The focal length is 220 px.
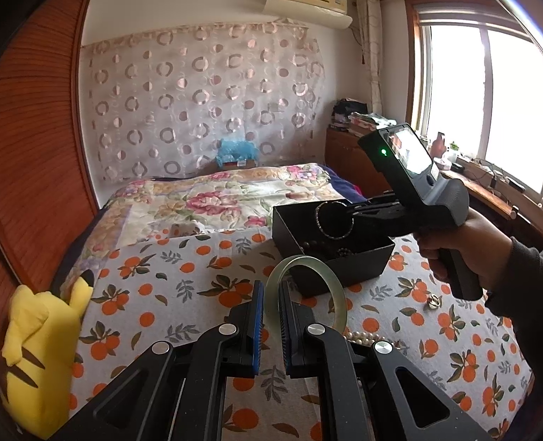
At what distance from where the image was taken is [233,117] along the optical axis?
6.123ft

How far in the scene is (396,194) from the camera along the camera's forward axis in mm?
180

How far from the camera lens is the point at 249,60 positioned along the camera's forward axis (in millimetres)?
1591

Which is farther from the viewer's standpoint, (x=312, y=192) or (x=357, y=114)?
(x=357, y=114)

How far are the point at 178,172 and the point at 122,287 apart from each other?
1.91 meters

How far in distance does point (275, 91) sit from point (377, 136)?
78.99 inches

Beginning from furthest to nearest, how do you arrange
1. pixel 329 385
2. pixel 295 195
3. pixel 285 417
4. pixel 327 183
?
pixel 327 183 → pixel 295 195 → pixel 285 417 → pixel 329 385

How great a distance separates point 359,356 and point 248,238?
0.28 metres

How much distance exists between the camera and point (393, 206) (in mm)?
204

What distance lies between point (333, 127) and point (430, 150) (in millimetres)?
1063

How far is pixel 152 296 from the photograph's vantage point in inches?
9.12

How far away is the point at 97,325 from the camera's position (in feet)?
0.59

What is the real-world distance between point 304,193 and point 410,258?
2.896 feet

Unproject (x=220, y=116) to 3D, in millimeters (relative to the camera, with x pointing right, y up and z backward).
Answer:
(-474, 973, -1814)

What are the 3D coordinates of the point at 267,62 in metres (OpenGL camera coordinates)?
(-0.039, 1.485, -1.637)

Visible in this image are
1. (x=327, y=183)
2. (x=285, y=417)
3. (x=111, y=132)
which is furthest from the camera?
(x=111, y=132)

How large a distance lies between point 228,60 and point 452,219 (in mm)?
2085

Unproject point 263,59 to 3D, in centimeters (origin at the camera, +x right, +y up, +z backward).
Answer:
(-7.7, 150.9, -161.2)

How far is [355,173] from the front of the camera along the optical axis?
189.8 centimetres

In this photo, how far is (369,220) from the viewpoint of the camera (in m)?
0.21

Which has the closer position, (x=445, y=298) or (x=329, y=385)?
(x=329, y=385)

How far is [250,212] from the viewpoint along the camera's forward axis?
0.99 m

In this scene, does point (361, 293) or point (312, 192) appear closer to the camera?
point (361, 293)
